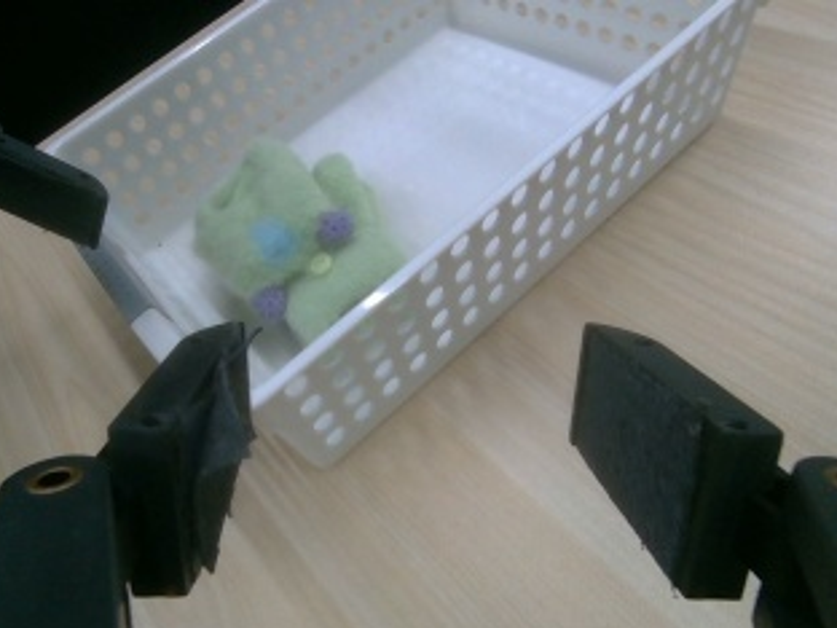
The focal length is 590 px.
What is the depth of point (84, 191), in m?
0.193
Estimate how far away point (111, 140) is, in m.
0.309
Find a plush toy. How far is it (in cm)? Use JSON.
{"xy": [299, 248], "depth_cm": 25.6}
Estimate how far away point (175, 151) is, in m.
0.334
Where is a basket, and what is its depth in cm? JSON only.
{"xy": [503, 108], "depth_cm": 33.9}
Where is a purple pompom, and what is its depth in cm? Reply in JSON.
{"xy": [336, 221], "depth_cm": 25.4}
